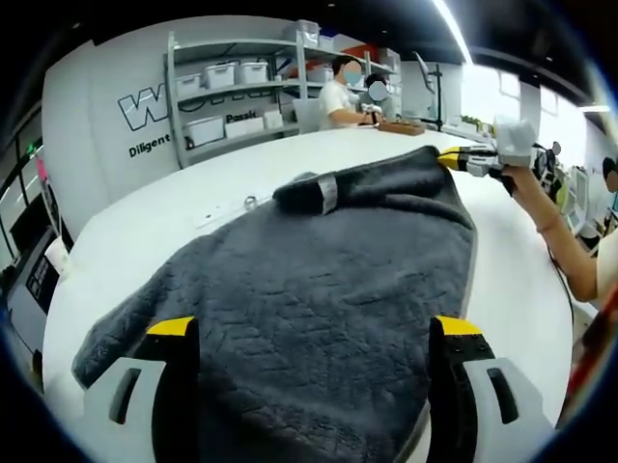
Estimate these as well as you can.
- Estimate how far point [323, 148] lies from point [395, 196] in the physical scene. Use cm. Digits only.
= 48.8
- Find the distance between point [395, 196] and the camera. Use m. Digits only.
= 0.307
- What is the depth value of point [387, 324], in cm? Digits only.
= 14.9
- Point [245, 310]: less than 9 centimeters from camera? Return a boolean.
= False
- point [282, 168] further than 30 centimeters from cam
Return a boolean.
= True
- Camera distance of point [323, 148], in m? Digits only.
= 0.716
